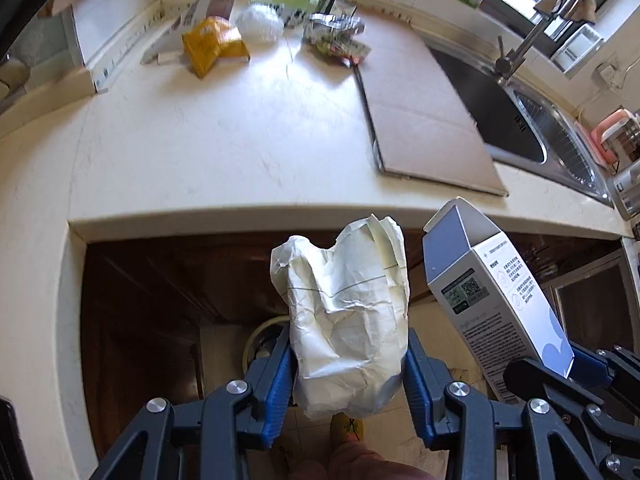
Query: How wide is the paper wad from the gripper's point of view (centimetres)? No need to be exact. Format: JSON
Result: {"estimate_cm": 5}
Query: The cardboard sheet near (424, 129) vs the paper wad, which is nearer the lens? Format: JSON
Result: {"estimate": "paper wad"}
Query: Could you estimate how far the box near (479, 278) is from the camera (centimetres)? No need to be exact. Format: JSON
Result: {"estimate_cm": 12}
